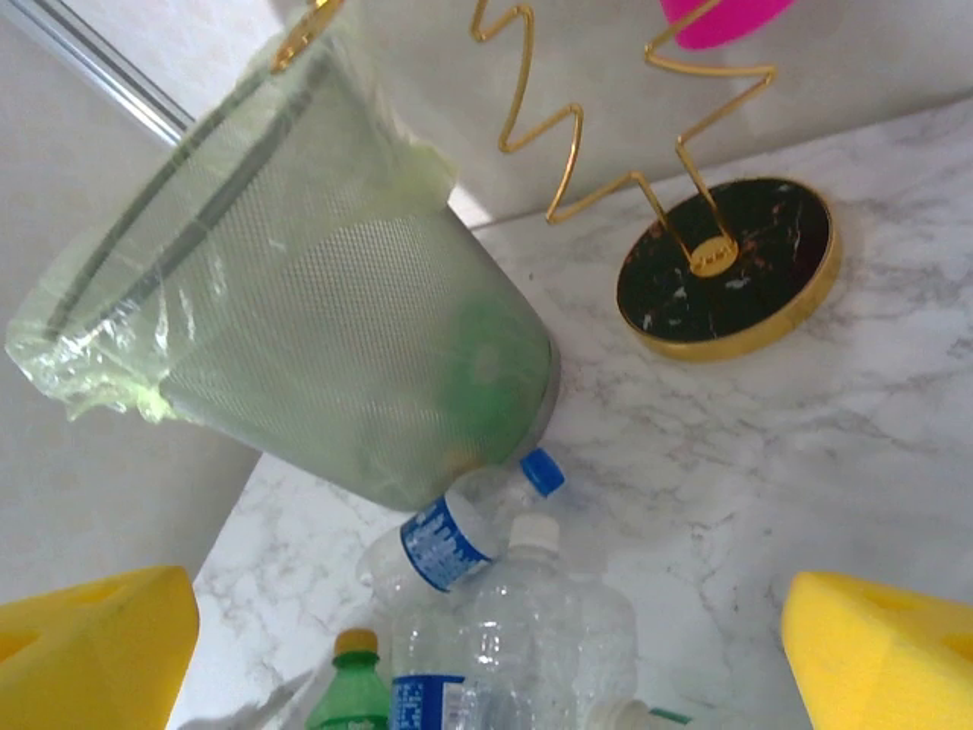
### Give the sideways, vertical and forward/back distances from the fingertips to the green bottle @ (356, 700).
About 3.3 inches to the left, 10.6 inches down and 7.1 inches forward.

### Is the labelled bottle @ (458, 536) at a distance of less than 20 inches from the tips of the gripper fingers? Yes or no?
yes

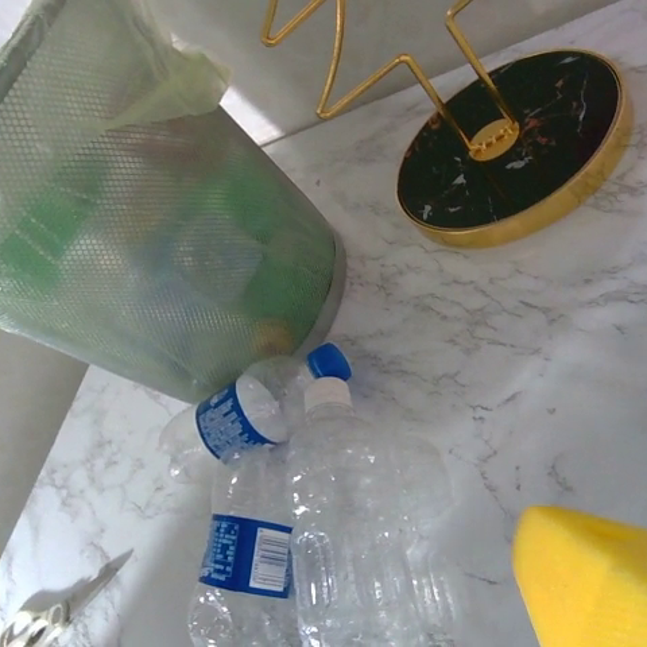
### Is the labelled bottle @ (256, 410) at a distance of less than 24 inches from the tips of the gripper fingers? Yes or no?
yes

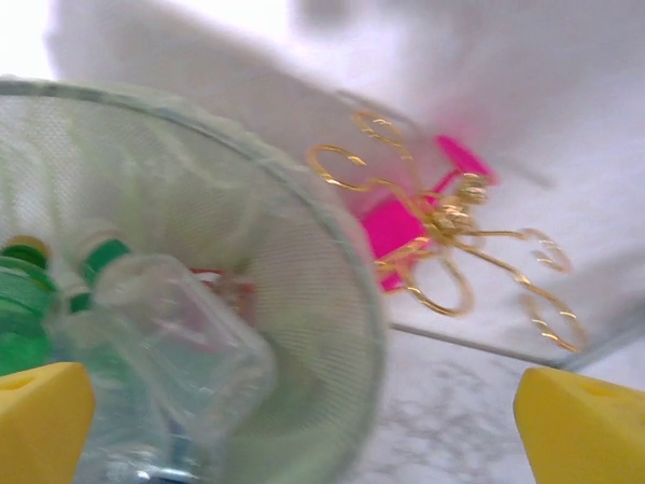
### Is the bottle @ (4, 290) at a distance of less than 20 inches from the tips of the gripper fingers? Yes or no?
yes

